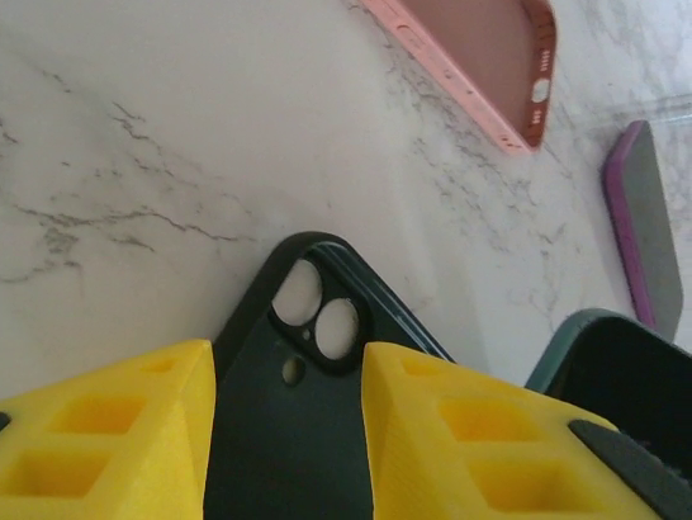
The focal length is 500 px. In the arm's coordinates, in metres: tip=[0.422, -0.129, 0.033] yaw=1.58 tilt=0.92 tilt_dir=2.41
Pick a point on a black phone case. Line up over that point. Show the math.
Black phone case: at (288, 447)
Going straight down, the gripper lands at: (233, 354)
Error right in the image ≈ 0.017 m
Error up in the image ≈ -0.024 m
Image right, in the arm's axes = (cos(yaw), sin(yaw)) = (cos(1.58), sin(1.58)) = (-0.009, 1.000)
Image up, in the arm's axes = (-sin(yaw), cos(yaw)) = (-1.000, -0.009)
Move = error right × image right + error up × image up = 0.017 × (-0.009, 1.000) + (-0.024) × (-1.000, -0.009) = (0.024, 0.017) m
New position = tip + move = (0.422, -0.129) + (0.024, 0.017) = (0.446, -0.112) m
Distance to move = √(0.024² + 0.017²) = 0.029 m
Lined up to begin with (within 0.02 m)? 0.029 ≥ 0.02, so no
